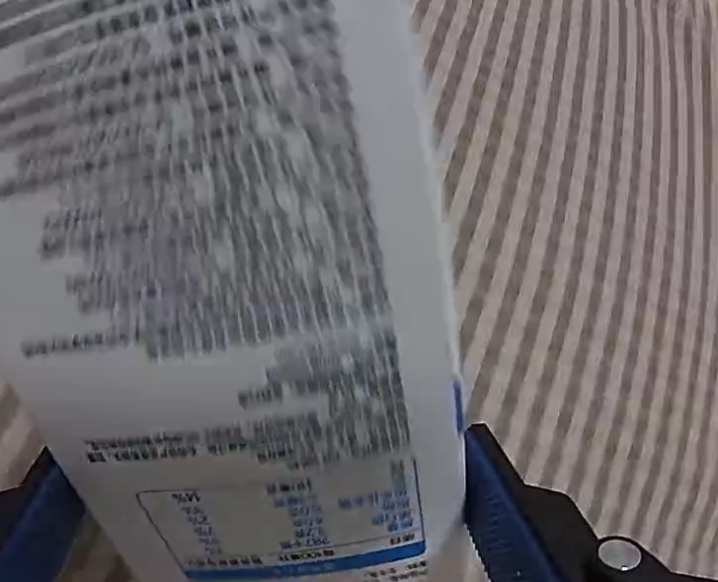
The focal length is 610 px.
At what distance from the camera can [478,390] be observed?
0.183m

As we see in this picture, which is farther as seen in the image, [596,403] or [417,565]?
[596,403]

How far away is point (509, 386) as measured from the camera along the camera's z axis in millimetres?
186

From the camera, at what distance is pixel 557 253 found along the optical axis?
0.684 ft

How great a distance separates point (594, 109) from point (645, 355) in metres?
0.106

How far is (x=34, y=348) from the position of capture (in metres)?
0.087

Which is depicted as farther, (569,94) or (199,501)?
(569,94)

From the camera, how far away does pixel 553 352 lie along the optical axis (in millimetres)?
195

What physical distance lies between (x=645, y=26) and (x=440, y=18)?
0.442 ft

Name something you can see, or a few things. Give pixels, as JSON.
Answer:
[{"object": "white milk carton", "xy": [180, 117]}]

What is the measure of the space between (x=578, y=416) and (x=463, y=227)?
74 mm

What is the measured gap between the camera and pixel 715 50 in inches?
11.65

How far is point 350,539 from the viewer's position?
4.50 inches

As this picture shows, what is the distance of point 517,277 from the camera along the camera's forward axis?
0.200 meters

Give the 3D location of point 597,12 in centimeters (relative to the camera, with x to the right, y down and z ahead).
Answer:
(12.5, -13.8, 26.8)

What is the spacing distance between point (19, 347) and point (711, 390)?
238 mm

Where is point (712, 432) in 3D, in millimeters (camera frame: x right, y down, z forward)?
(143, 56, 208)

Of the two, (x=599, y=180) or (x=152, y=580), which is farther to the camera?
(x=599, y=180)
